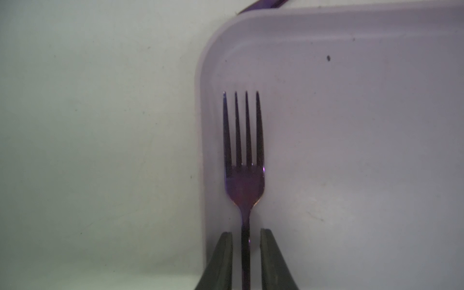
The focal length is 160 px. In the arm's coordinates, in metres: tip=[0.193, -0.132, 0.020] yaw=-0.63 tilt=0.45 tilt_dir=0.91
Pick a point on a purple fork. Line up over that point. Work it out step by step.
Purple fork: pixel (244, 180)
Spot straight below the gripper: (235, 236)
Error right in the picture ~ 0.005 m
Error up in the picture ~ 0.031 m
Picture right, in the arm's axes = (cos(yaw), sin(yaw)) = (cos(-0.63), sin(-0.63)) = (0.808, -0.589)
Picture up, in the arm's axes = (-sin(yaw), cos(yaw)) = (0.589, 0.808)
Move = error right * picture right + error up * picture up = 0.005 * (0.808, -0.589) + 0.031 * (0.589, 0.808) = (0.022, 0.022) m
New position = tip + move = (0.193, -0.132) + (0.022, 0.022) = (0.215, -0.110) m
Length of the move = sqrt(0.022**2 + 0.022**2) = 0.031 m
Lined up already (within 0.02 m)? 0.031 >= 0.02, so no
